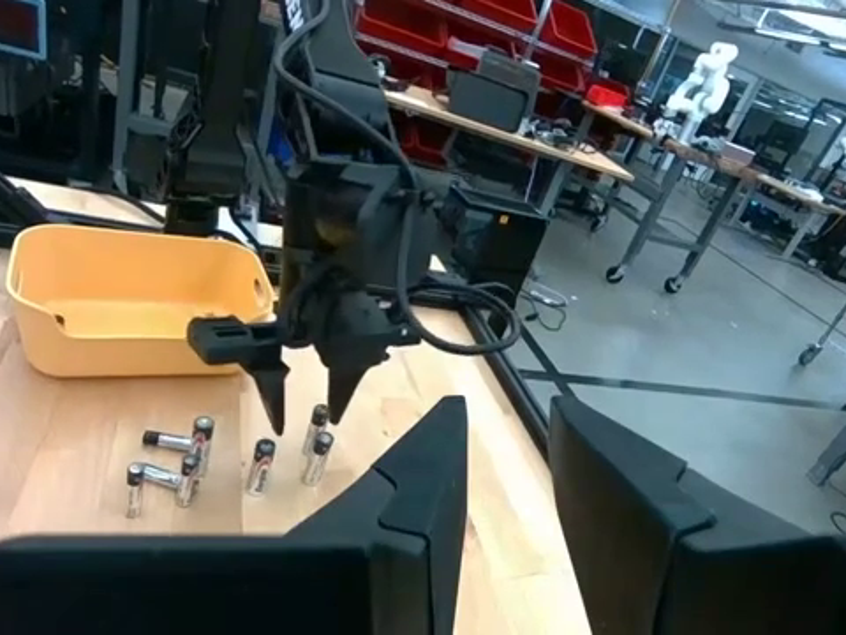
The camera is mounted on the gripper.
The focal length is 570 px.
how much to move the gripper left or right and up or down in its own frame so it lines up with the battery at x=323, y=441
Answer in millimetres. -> Left by 112 millimetres, down by 185 millimetres.
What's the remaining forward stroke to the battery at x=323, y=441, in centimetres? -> 28.2 centimetres.
